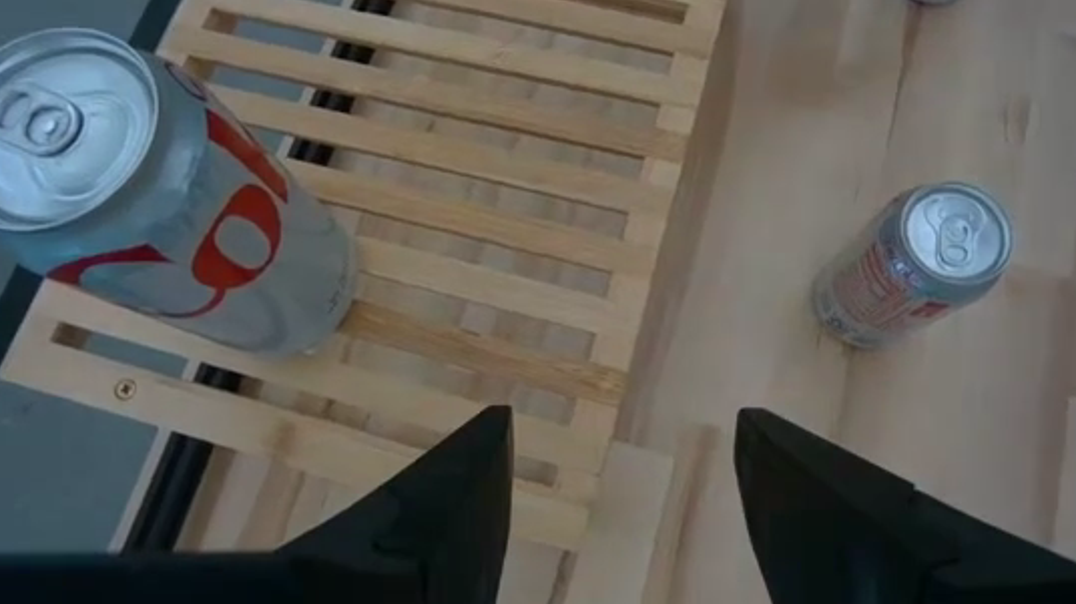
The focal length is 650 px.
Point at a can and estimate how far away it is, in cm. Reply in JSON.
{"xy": [97, 161], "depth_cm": 15.0}
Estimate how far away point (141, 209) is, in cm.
15.4
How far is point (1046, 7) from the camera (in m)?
0.486
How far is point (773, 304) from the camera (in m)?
0.436
